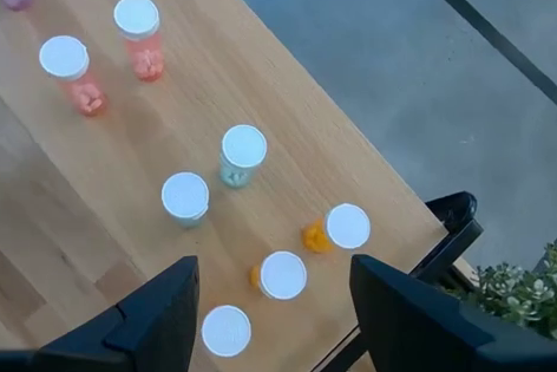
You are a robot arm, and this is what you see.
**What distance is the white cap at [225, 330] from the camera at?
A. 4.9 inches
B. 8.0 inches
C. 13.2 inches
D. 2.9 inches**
B

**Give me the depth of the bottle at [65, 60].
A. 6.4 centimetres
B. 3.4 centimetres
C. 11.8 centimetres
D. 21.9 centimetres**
D

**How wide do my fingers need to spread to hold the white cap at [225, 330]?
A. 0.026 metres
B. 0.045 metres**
A

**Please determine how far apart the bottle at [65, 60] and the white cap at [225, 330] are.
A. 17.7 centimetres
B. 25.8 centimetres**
A

